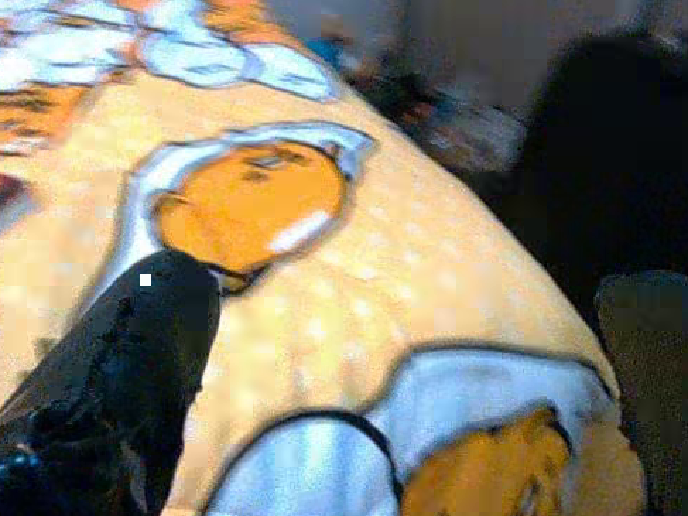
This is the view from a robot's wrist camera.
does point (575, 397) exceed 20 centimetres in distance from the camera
Yep
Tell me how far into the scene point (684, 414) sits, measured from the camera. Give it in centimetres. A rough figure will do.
8 centimetres
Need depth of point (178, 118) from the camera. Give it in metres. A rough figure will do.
0.44 metres
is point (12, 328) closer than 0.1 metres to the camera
Nope
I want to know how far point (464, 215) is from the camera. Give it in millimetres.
380 millimetres
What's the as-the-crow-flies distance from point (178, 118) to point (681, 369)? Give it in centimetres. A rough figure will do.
42 centimetres
